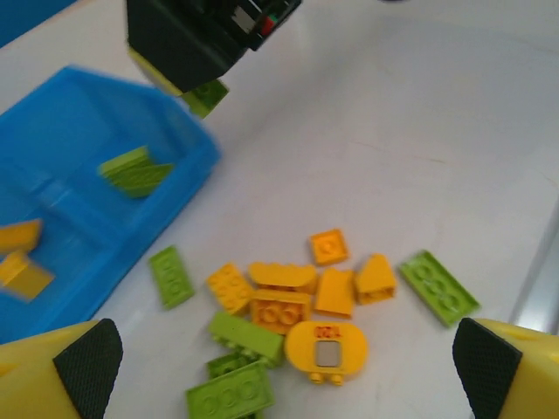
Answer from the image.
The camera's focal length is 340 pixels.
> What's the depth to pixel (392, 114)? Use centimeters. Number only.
43.3
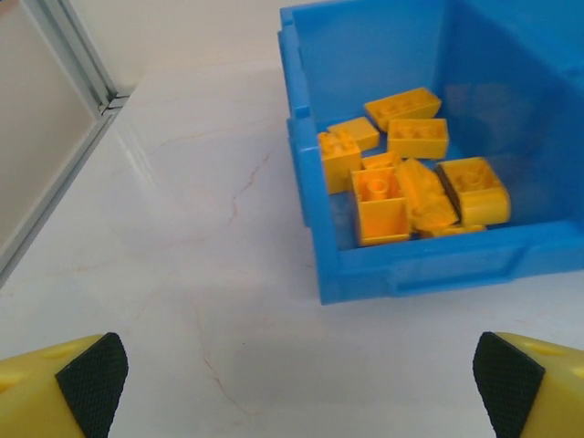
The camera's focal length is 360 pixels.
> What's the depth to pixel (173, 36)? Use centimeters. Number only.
48.7
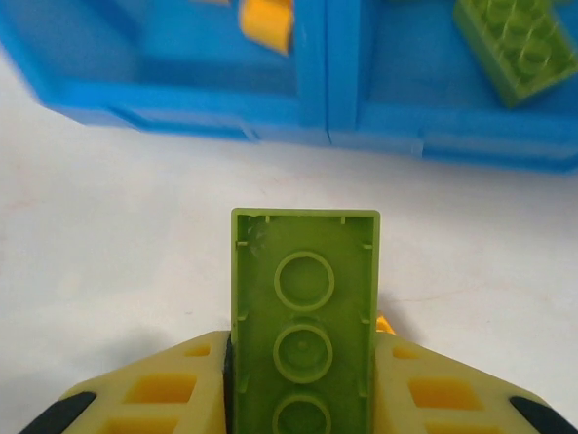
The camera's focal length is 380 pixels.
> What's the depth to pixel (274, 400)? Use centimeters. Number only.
8.2
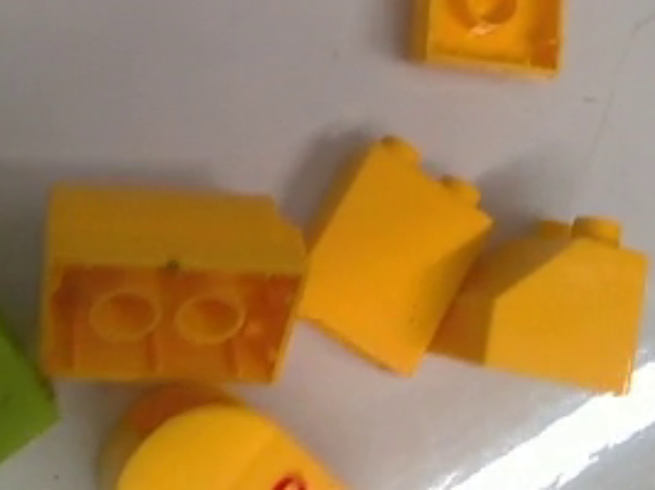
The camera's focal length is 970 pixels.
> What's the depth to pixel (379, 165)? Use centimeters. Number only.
20.2
